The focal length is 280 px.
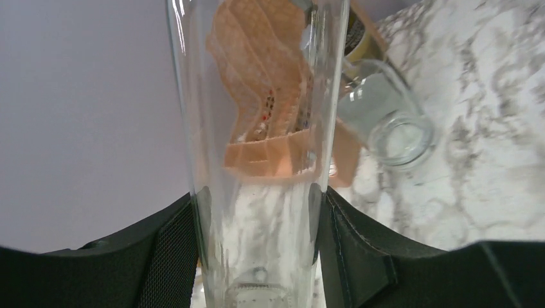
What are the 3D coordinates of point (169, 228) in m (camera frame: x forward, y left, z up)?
(0.090, 0.034, -0.023)

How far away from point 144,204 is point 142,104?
22.4 cm

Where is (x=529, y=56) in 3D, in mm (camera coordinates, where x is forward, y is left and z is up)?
(351, -324, 129)

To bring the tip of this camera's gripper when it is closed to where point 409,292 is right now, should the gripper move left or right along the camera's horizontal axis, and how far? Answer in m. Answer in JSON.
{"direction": "right", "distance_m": 0.033}

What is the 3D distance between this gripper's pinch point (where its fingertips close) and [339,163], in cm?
31.6

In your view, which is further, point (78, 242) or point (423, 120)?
point (78, 242)

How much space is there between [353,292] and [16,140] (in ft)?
2.059

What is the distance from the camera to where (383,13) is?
649 mm

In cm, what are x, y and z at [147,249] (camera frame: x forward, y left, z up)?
(7.1, 3.3, -2.4)

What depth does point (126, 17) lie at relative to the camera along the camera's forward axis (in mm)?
614

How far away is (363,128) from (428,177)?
0.114m

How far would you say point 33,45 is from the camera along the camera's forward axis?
505 mm

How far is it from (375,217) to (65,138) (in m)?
0.574

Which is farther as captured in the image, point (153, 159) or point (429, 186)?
point (153, 159)

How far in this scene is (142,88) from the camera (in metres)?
0.626

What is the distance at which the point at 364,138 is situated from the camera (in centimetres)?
37.8

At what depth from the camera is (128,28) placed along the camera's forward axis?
615 millimetres

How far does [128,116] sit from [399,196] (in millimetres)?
557

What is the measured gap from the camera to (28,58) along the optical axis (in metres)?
0.498

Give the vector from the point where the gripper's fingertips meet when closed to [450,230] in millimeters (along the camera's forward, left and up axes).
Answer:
(176, -214, -68)

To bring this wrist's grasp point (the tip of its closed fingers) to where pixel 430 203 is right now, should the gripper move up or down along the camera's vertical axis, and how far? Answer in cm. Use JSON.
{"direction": "down", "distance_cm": 4.1}

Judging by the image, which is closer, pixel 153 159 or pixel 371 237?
pixel 371 237

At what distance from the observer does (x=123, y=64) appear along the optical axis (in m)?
0.603

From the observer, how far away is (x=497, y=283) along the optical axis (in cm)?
3.3

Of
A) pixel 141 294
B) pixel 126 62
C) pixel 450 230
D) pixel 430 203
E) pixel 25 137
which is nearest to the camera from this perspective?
pixel 141 294

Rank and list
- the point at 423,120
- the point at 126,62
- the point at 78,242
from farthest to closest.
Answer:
1. the point at 126,62
2. the point at 78,242
3. the point at 423,120

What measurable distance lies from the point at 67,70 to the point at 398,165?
62.7 centimetres
